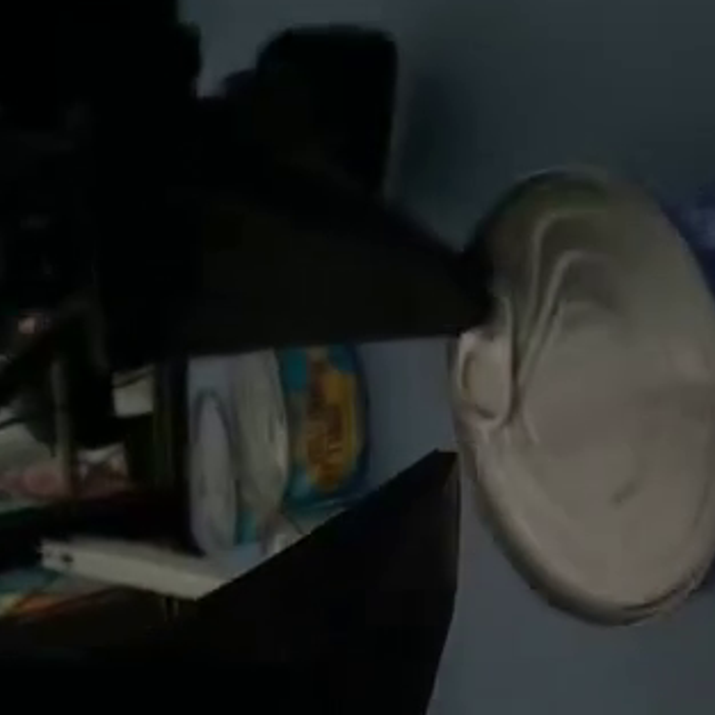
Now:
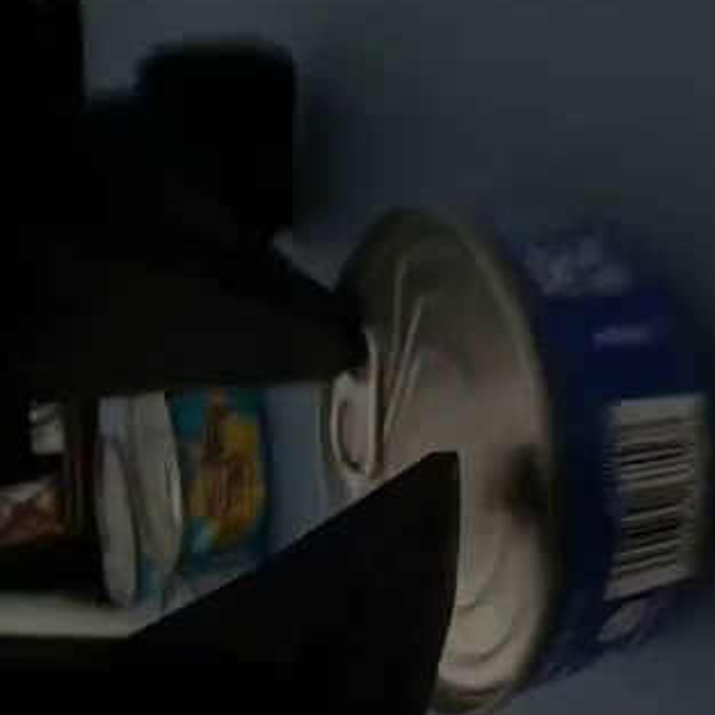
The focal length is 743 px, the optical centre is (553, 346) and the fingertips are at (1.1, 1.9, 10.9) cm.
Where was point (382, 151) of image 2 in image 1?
[484, 122]
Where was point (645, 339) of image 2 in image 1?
out of view
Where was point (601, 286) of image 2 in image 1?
out of view
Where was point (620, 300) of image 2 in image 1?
out of view
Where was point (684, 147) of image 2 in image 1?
out of view
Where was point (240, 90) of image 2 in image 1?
[349, 65]
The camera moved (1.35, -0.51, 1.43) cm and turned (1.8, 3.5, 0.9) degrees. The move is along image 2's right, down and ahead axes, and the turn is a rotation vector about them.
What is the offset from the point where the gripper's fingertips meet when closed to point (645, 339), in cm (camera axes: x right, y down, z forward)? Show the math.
Same point in image 1: out of view, so can't triangulate
Estimated depth ≈ 11.4 cm
Right of the camera = (x - centre x) * depth / focal length = (645 - 553) * 11.4 / 743 = 1.4 cm
Down from the camera = (y - centre y) * depth / focal length = (339 - 346) * 11.4 / 743 = -0.1 cm
Offset = (right, down, depth) - fingertips = (1.4, -0.1, 11.4) - (1.1, 1.9, 10.9) = (0.3, -2.0, 0.5) cm
If I closed now, would that point be between the fingertips? maybe
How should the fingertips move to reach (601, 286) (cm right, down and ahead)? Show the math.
Same point in image 1: out of view, so can't triangulate
Estimated depth ≈ 11.5 cm
Right of the camera = (x - centre x) * depth / focal length = (601 - 553) * 11.5 / 743 = 0.7 cm
Down from the camera = (y - centre y) * depth / focal length = (286 - 346) * 11.5 / 743 = -0.9 cm
Offset = (right, down, depth) - fingertips = (0.7, -0.9, 11.5) - (1.1, 1.9, 10.9) = (-0.4, -2.8, 0.6) cm
If I closed now, would that point be between the fingertips? no
